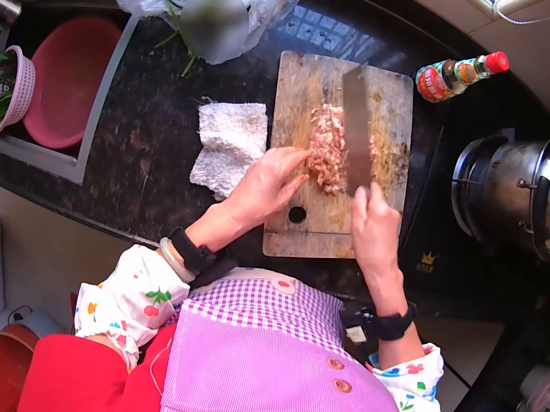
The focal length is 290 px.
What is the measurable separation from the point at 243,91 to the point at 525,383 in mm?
1298

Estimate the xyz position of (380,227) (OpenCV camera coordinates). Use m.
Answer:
(0.126, 0.026, 0.331)

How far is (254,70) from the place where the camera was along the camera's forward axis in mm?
449

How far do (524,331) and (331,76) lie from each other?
39.22 inches

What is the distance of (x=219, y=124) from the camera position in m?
0.43

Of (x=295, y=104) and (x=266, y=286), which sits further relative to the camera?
(x=295, y=104)

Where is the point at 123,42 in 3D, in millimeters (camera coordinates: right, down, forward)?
(-280, -293, 409)

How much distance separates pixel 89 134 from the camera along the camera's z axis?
0.43 m

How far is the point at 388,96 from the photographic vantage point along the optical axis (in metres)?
0.46

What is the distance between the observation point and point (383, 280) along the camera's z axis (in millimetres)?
327

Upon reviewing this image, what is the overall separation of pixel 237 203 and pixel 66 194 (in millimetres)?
364

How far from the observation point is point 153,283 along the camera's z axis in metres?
0.30

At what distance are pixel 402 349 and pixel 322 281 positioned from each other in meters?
0.22

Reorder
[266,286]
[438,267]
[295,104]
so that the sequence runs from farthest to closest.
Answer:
[438,267] > [295,104] > [266,286]

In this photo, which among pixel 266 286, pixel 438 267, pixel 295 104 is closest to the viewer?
pixel 266 286

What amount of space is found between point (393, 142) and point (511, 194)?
0.760 feet

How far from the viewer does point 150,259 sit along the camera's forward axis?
1.030ft

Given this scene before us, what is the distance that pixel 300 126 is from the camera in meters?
0.45

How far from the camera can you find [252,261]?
498mm

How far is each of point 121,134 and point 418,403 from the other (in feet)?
1.99

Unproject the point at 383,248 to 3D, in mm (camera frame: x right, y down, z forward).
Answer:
(130, 52, 328)

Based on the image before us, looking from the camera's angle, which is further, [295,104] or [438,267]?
[438,267]
